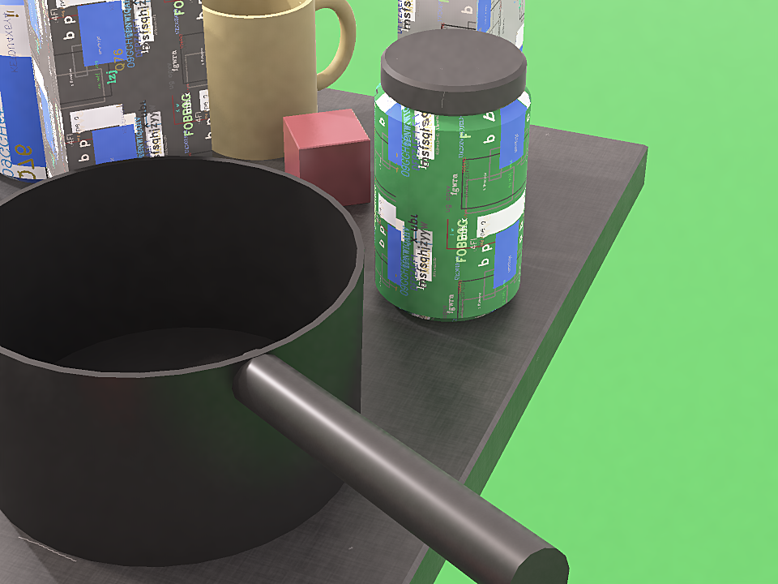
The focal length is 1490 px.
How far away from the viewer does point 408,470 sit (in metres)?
0.465

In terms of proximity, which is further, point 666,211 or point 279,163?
point 666,211

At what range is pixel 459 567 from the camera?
439 mm

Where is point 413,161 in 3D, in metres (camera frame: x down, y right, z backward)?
(-0.060, 0.011, -0.685)

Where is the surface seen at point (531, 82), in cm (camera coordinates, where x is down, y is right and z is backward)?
(-39.9, 27.1, -283.3)

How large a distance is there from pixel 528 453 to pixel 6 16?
123.2 cm

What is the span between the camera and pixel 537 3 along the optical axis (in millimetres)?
3158

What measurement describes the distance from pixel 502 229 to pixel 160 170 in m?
0.163

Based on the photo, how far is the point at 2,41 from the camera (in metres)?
0.798

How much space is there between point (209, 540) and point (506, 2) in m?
0.338

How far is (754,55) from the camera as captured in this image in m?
2.939

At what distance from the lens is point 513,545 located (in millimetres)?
422

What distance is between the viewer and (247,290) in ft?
2.318

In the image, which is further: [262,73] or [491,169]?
[262,73]

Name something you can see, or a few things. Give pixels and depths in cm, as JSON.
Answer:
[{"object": "mug", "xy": [266, 69], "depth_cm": 84.5}, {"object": "jar", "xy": [450, 173], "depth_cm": 68.3}]

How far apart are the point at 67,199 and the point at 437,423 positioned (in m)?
0.194

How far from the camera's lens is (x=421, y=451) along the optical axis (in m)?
0.651

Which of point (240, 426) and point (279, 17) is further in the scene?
point (279, 17)
